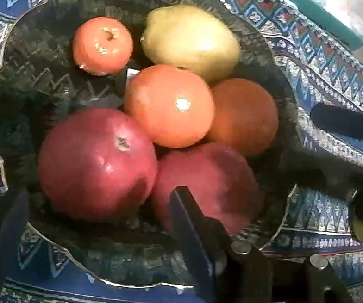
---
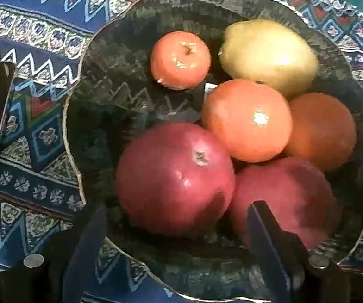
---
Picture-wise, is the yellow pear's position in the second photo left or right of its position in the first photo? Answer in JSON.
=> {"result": "right"}
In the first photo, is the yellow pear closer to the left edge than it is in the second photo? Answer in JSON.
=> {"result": "yes"}
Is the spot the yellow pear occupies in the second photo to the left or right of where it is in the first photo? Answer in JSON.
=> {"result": "right"}
